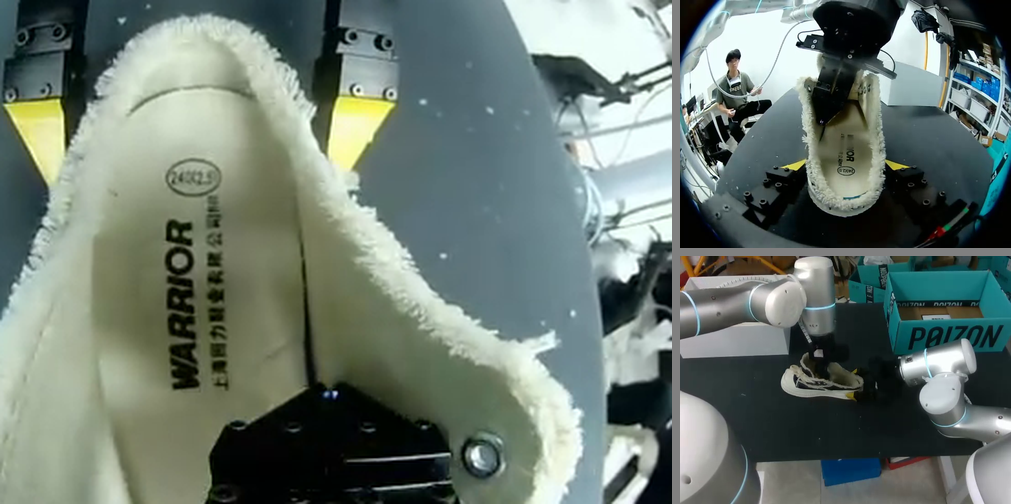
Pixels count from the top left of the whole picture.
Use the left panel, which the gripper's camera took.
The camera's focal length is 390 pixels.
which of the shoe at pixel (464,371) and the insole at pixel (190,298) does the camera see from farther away the insole
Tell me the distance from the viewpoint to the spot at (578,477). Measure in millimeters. 203mm
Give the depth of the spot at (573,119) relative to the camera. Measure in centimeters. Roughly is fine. 88cm
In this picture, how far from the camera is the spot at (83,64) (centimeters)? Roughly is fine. 9cm
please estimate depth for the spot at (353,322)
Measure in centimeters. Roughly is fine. 10cm
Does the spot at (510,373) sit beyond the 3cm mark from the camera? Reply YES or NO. YES
